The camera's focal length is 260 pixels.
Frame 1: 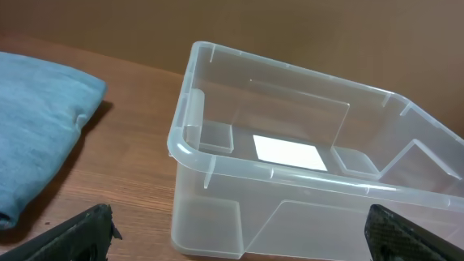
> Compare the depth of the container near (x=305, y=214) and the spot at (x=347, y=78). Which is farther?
My answer is the spot at (x=347, y=78).
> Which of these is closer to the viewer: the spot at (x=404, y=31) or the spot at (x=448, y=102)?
That's the spot at (x=404, y=31).
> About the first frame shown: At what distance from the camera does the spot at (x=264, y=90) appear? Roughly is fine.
43cm, roughly.
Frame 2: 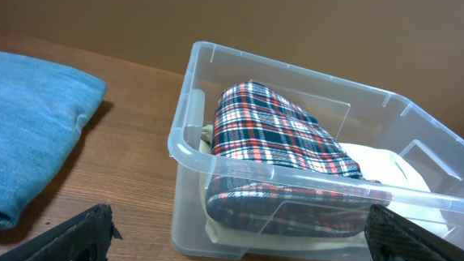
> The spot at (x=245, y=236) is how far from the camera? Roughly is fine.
Roughly 24cm.
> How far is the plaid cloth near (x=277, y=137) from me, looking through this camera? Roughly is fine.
29cm from the camera.
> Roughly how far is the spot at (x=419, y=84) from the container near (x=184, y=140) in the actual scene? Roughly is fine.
roughly 68cm
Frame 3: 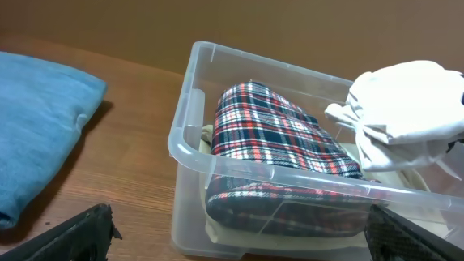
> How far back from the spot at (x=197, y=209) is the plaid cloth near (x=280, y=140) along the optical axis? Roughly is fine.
8cm behind.
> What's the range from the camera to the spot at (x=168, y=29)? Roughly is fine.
I'd say 55cm.
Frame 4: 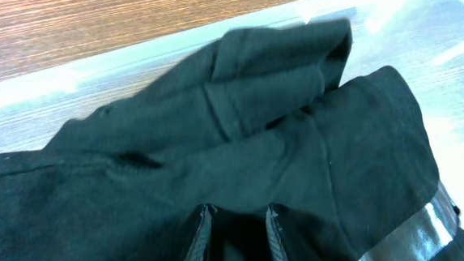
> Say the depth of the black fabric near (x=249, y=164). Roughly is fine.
I'd estimate 21cm.
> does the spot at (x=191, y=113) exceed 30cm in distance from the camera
no
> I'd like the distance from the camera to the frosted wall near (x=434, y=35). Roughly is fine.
The camera is 25cm from the frosted wall near (x=434, y=35).
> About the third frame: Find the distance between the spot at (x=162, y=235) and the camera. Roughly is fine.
It's about 27cm away.
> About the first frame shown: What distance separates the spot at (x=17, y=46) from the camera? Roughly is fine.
It's 52cm away.
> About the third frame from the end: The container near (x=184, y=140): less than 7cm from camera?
no
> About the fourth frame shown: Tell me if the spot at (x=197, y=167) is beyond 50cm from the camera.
no
